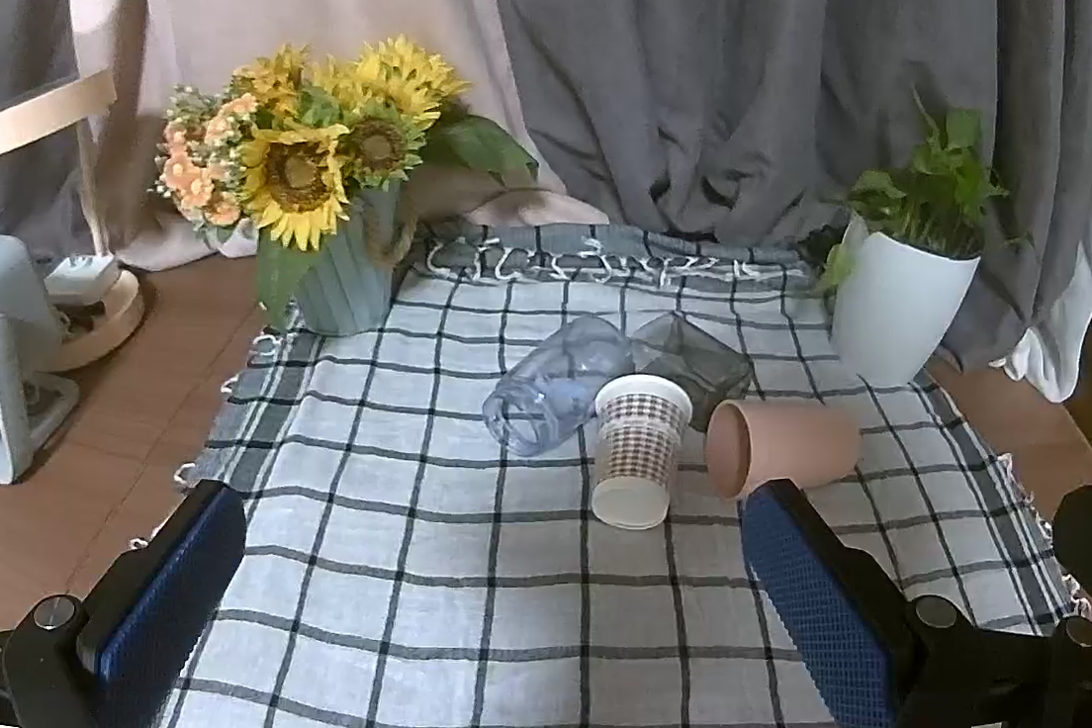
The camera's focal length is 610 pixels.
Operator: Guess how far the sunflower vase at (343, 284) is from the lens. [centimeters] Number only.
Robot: 54.5
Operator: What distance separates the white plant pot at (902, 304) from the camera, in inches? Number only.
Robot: 17.9
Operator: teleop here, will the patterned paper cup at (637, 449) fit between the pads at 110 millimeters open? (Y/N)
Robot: Y
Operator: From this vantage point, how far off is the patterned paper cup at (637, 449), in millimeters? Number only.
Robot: 383
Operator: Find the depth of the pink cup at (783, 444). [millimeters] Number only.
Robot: 376
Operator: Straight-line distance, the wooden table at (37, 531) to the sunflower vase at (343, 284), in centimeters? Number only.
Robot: 35.6
